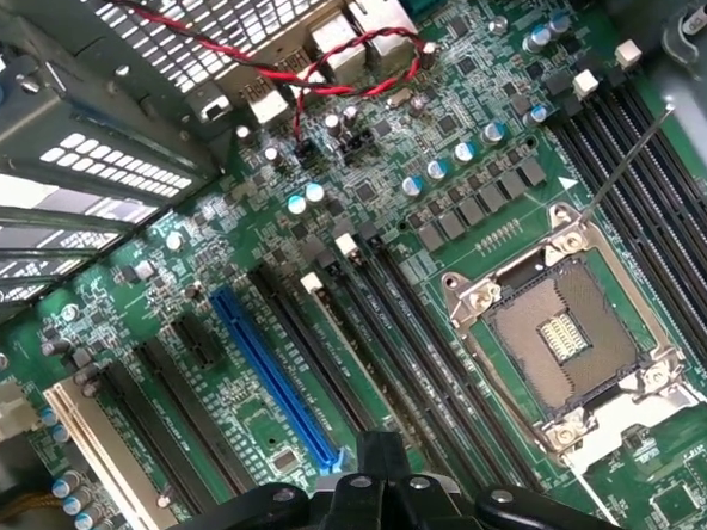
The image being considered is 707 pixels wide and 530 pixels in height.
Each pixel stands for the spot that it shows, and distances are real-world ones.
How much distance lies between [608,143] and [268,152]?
14.5 centimetres

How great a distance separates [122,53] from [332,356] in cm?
14.1

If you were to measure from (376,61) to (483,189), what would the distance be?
6.9 cm

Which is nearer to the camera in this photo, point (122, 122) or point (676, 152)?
point (122, 122)

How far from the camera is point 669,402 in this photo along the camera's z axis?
19.8 cm

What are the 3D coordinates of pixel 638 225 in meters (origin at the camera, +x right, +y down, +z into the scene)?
(0.125, -0.018, 0.207)

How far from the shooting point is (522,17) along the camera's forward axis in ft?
0.677

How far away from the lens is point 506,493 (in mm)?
102

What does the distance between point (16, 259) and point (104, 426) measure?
8.7cm

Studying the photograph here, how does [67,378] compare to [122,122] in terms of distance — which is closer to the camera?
[122,122]

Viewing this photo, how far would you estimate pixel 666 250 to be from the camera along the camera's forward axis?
20.2 cm

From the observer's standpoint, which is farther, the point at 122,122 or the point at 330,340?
the point at 330,340

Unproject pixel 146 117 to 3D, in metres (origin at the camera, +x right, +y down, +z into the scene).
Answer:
(-0.067, -0.047, 0.150)

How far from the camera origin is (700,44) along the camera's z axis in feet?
0.591

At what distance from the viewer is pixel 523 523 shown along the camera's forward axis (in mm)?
92

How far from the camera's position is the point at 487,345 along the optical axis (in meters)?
0.210

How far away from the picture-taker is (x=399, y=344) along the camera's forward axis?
21.0cm

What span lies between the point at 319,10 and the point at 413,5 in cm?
4.7

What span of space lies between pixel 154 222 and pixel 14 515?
13.9cm

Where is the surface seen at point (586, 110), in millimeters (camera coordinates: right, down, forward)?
(99, -66, 202)

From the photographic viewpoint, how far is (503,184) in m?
0.201
